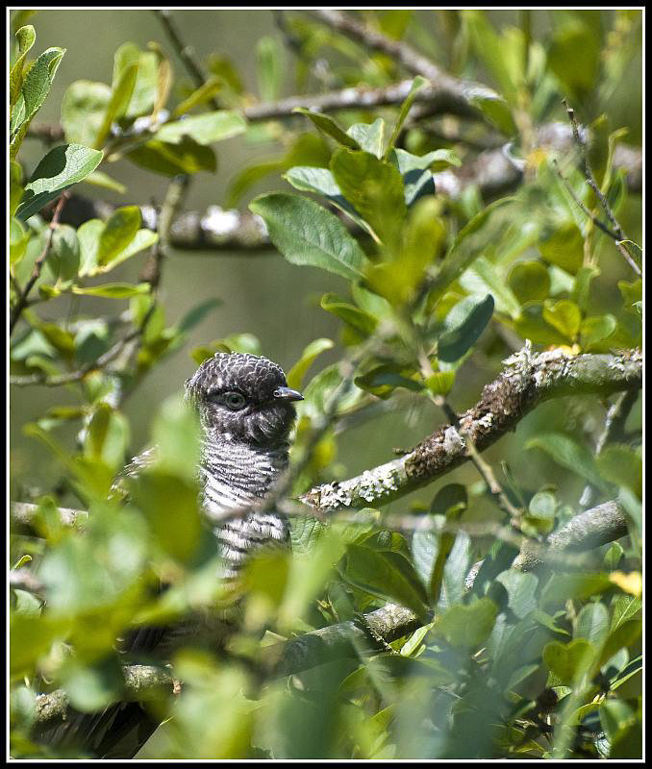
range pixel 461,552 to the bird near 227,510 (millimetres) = 142
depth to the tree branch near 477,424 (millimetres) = 456
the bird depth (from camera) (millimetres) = 511
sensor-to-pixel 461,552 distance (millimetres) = 398
